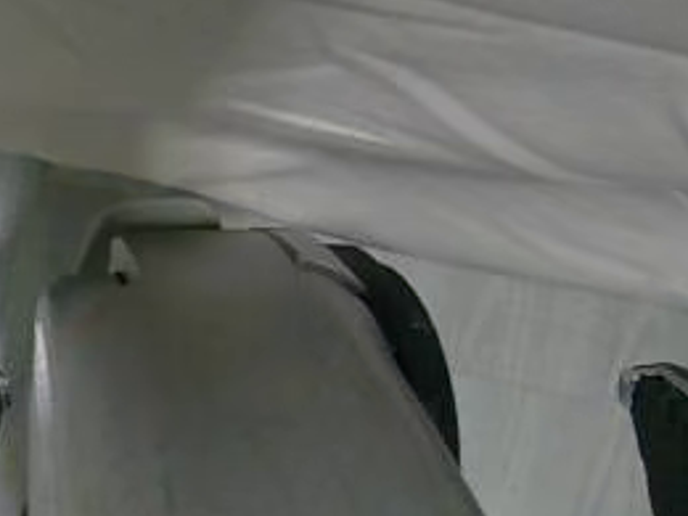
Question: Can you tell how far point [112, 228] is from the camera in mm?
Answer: Roughly 224 millimeters.

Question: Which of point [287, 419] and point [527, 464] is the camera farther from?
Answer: Point [527, 464].

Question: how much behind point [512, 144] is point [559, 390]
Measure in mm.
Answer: Roughly 281 millimeters.

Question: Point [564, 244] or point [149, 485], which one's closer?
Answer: Point [149, 485].

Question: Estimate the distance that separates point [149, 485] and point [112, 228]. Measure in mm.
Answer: Roughly 85 millimeters.

